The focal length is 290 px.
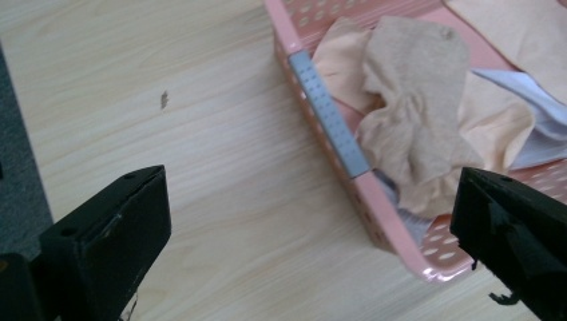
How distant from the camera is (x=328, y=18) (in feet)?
0.83

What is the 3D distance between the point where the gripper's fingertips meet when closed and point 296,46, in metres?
0.09

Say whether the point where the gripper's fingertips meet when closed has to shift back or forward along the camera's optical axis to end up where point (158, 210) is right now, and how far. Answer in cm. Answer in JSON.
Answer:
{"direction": "back", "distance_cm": 3.1}

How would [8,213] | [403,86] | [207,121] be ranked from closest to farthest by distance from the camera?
1. [403,86]
2. [207,121]
3. [8,213]

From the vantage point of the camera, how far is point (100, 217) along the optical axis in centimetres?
6.2

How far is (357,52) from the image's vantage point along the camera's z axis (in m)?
0.25

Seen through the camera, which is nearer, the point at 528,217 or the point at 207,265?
the point at 528,217

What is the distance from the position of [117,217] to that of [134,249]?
0.01 m

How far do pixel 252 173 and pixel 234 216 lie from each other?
37 mm

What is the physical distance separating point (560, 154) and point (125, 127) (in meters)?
0.35

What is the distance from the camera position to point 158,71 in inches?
10.00

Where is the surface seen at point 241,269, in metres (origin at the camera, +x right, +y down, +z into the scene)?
(-0.032, 0.083, 0.222)

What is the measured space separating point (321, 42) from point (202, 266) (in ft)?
0.68

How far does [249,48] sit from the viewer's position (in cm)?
26.2

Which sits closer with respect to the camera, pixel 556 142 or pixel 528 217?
pixel 528 217

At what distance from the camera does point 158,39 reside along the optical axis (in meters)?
0.26

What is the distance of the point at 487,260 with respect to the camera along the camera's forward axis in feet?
0.25

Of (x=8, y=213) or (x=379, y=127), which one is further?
(x=8, y=213)

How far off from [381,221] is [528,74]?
22.6cm

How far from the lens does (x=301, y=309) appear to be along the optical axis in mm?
217

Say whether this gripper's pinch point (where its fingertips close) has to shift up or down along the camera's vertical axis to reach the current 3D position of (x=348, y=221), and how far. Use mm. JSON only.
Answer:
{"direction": "down", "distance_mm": 41}

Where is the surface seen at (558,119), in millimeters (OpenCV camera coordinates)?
(205, -31, 215)

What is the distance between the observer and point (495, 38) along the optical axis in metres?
0.27

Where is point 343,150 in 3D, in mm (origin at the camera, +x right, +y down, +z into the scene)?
(32, -6, 156)

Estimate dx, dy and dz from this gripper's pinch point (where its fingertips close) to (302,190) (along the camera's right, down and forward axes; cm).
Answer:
(0.6, 1.7, 12.2)

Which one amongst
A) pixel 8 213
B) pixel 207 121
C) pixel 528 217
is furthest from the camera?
pixel 8 213
